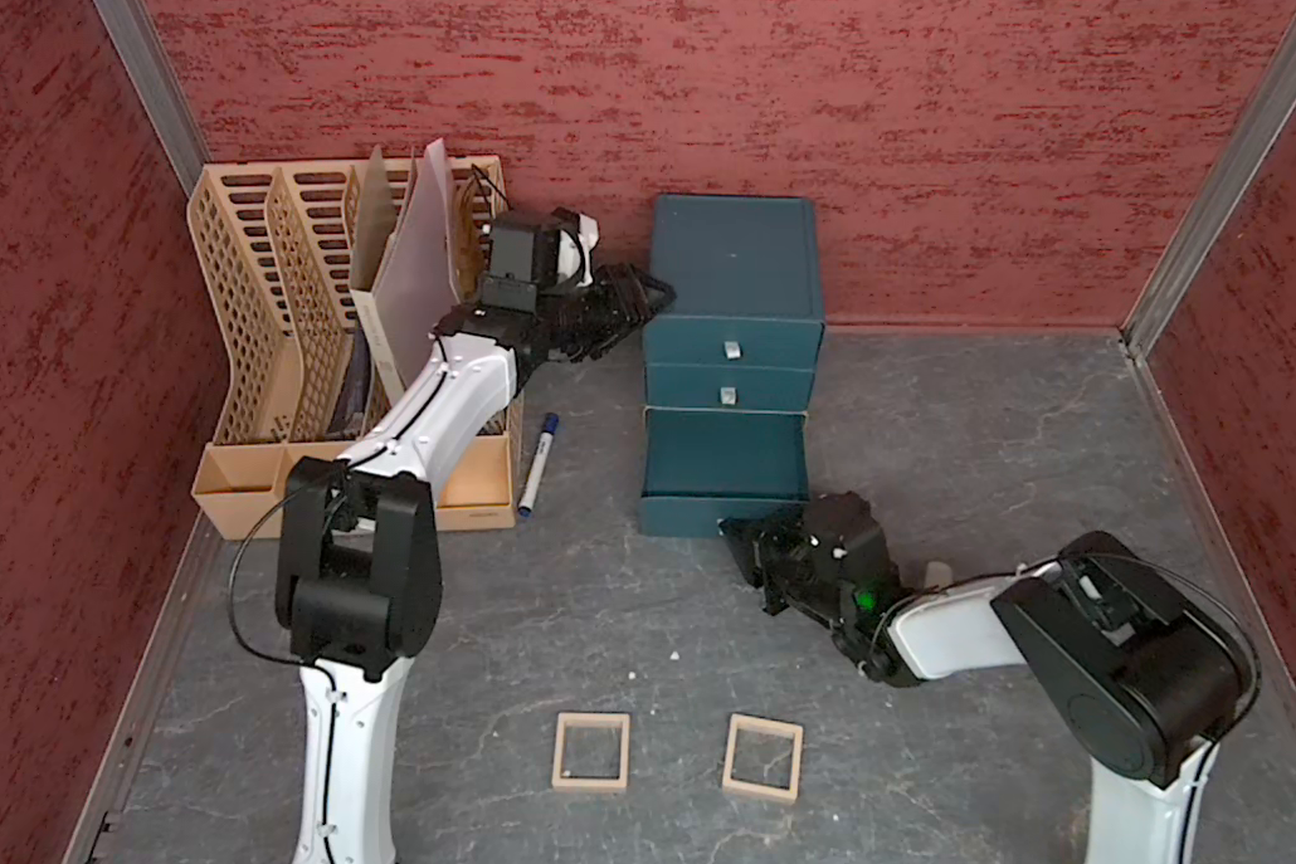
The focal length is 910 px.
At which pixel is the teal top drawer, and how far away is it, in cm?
(785, 342), 96.2 cm
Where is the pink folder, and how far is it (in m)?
(420, 272), 0.945 m
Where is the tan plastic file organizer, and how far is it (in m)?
(276, 239), 0.991 m
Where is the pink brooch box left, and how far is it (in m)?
(589, 750), 0.880 m
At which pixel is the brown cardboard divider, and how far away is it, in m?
(370, 186), 0.995 m
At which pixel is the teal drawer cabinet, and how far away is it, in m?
(742, 331), 0.963 m
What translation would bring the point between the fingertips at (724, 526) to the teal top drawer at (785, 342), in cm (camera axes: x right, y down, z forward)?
6.4, -19.6, -1.9
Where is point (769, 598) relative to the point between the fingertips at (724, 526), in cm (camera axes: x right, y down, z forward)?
4.0, 6.2, -7.5
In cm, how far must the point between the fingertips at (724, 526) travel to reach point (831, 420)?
24.6
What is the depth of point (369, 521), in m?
0.620
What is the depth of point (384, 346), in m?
0.887
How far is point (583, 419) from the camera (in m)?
1.134
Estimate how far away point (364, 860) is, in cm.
64.5
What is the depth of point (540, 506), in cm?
104.8
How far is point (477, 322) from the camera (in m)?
0.755
